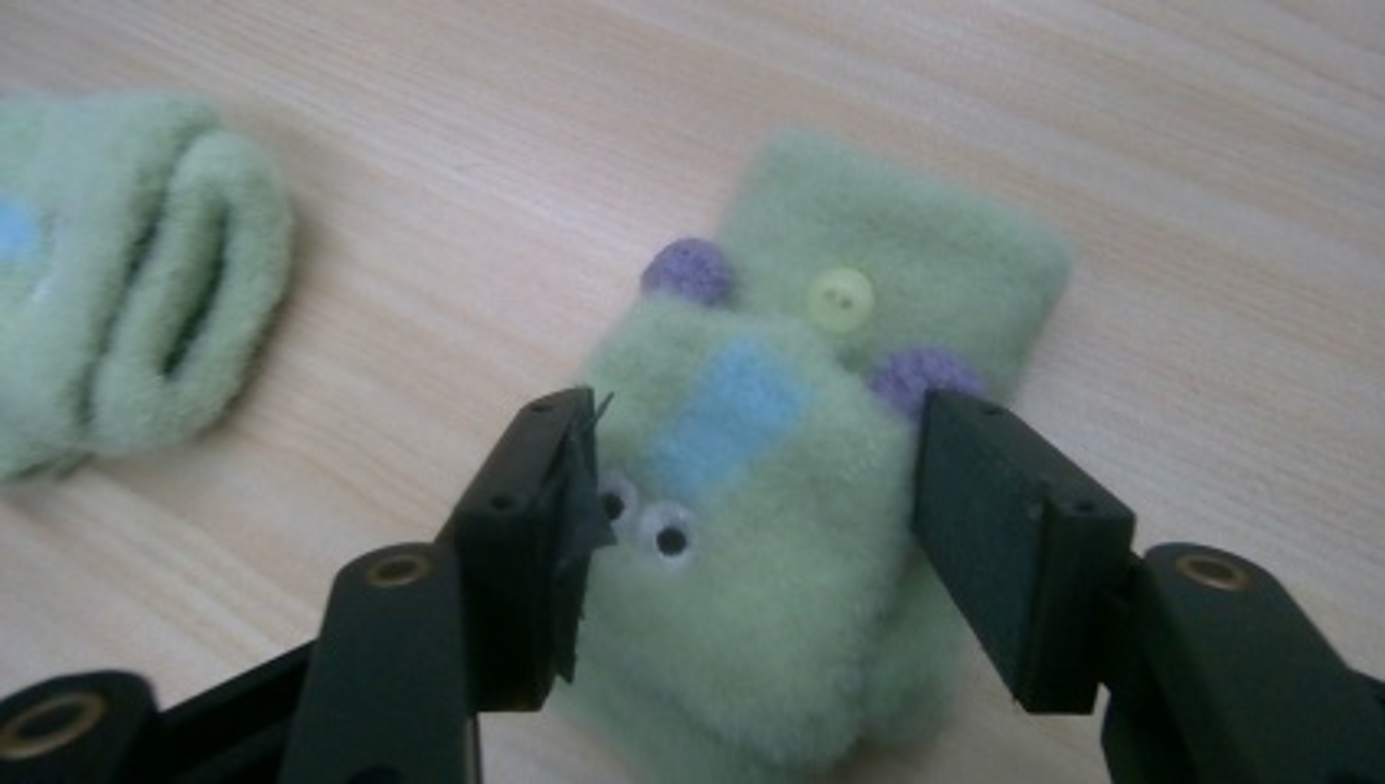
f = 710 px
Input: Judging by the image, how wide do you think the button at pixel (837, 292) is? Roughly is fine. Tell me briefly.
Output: I'd say 11 mm.
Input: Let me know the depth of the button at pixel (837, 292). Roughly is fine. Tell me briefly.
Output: Somewhere near 121 mm.
